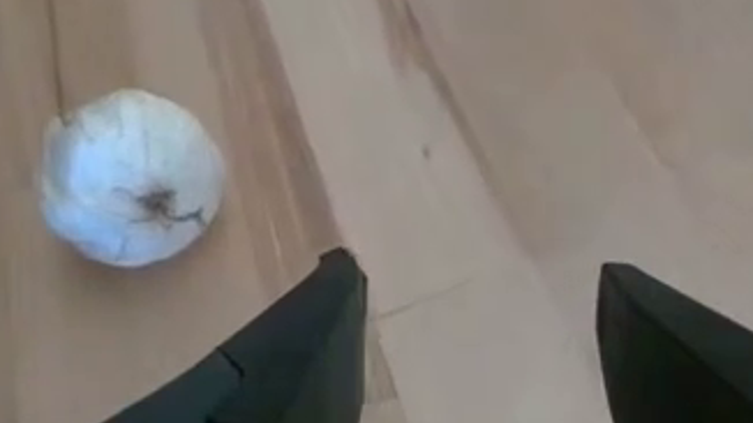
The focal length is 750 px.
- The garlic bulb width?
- 1.8 inches
